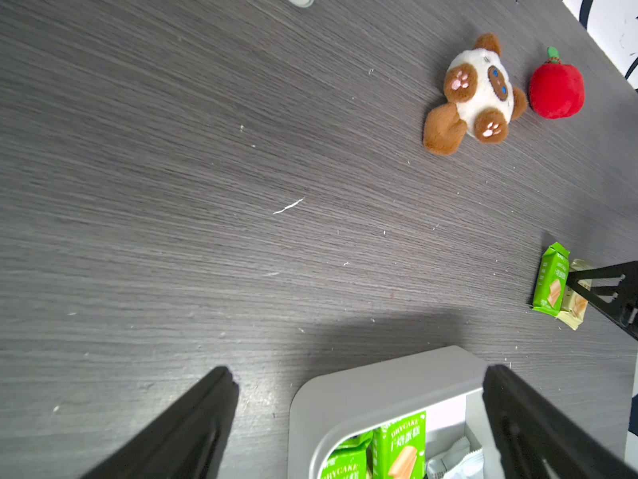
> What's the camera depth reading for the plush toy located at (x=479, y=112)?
23.7 cm
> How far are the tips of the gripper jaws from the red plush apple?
36.5 cm
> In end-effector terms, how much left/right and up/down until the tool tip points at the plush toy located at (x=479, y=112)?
11.4 cm to the right, 7.0 cm up
